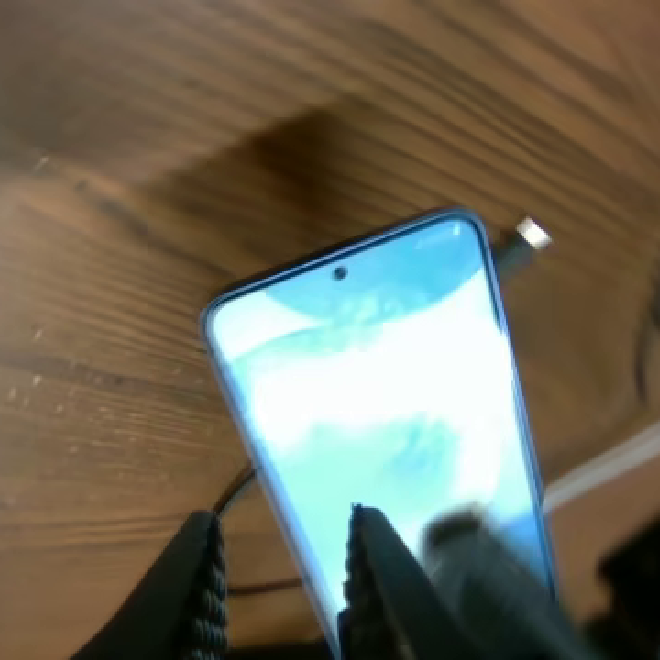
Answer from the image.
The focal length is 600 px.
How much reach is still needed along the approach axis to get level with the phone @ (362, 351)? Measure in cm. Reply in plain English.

The remaining forward travel before the fingers are even with the phone @ (362, 351) is 6.8cm.

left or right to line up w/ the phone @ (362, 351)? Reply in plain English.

Aligning the TCP with the phone @ (362, 351) requires a shift to the right.

